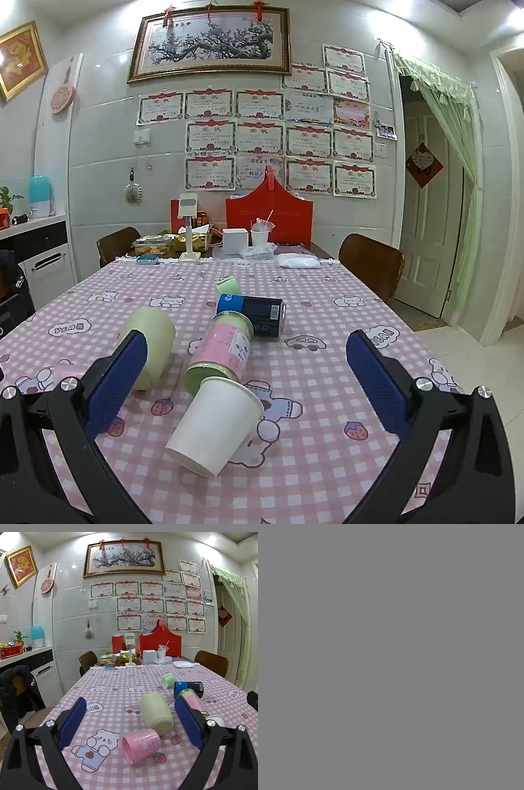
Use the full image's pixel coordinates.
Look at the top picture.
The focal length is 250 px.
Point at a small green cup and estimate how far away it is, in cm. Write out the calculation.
Pixel: (228, 287)
Opposite edges: (215, 288), (238, 284)
Size in pixels = sqrt((238 - 215)**2 + (288 - 284)**2) = 23 px
Real size ~ 5.1 cm
Depth = focal length * real size / size in pixels = 250 * 5.1 / 23 = 55.4 cm
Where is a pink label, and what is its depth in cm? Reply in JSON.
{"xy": [221, 351], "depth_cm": 27.6}
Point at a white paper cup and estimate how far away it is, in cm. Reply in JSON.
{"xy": [217, 427], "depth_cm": 17.9}
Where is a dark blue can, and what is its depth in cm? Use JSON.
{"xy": [253, 315], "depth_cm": 39.9}
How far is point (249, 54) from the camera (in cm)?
106.1
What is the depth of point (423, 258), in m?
1.889
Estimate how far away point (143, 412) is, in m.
0.241
